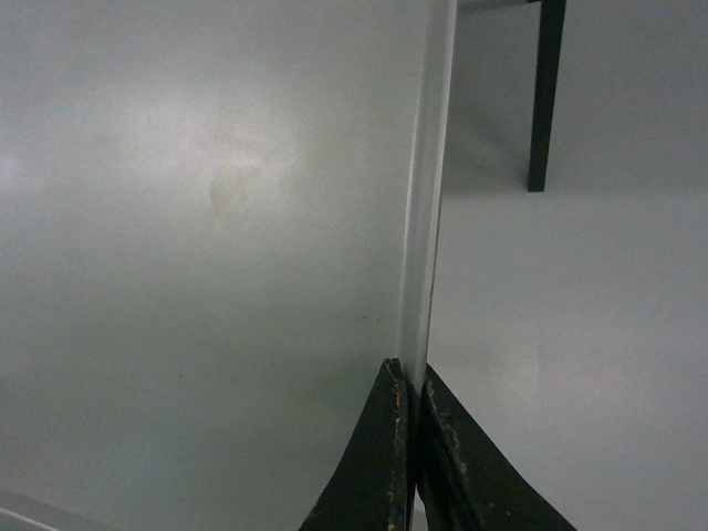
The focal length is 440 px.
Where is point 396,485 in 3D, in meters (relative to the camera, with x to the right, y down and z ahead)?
(0.005, 0.031, 0.064)

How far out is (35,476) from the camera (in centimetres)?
13.4

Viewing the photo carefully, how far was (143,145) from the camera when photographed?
0.443ft

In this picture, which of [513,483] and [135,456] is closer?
[513,483]

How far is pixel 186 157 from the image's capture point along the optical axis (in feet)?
0.426

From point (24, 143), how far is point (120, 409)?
0.330ft

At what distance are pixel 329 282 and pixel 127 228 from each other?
0.068 metres

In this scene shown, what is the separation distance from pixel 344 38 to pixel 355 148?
3.2cm

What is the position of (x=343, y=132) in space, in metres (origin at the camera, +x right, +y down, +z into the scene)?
(-0.005, -0.037, 0.117)

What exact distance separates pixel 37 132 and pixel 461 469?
172mm

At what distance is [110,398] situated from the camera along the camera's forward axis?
0.421ft

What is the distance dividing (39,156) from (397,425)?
153 millimetres

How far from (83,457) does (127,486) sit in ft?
0.061

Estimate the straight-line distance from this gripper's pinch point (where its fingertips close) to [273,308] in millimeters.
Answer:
38

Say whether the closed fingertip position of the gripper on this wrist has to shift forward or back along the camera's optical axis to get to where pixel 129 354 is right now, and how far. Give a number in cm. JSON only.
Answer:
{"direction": "forward", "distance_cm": 2.7}

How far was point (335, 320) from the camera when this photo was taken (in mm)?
110

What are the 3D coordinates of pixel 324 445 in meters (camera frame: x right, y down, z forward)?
(-0.009, 0.041, 0.106)

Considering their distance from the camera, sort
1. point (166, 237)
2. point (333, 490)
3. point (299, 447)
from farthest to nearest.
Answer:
point (166, 237)
point (299, 447)
point (333, 490)

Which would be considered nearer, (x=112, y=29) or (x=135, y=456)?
(x=135, y=456)

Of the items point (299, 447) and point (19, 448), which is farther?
point (19, 448)

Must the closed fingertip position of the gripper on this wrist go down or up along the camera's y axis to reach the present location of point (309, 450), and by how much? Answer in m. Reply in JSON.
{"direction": "down", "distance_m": 0.020}

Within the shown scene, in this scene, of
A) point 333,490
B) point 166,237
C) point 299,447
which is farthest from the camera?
point 166,237

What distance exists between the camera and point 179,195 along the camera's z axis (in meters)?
0.129

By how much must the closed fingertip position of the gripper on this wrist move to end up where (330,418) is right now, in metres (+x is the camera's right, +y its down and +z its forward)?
(-0.017, 0.012, 0.005)

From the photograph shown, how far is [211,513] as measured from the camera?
0.113 metres

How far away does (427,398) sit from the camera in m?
0.082

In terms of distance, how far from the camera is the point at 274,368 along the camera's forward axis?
0.113 meters
